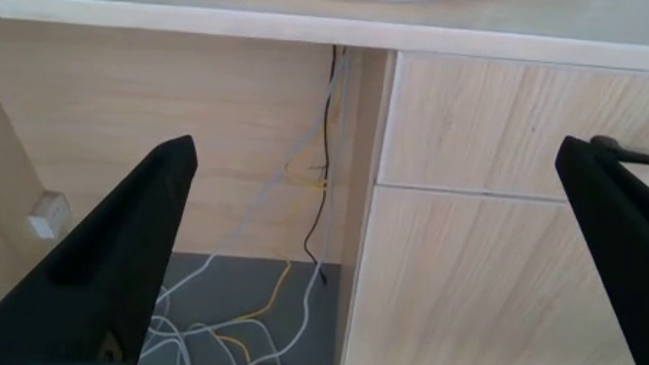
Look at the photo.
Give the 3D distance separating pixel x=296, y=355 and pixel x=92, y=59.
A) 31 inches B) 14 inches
A) 31 inches
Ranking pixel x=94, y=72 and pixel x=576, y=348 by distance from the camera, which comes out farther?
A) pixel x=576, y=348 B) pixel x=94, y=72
B) pixel x=94, y=72
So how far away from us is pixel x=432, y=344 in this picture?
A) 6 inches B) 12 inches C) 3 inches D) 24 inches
D) 24 inches
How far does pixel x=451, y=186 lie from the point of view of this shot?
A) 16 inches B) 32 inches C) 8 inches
A) 16 inches
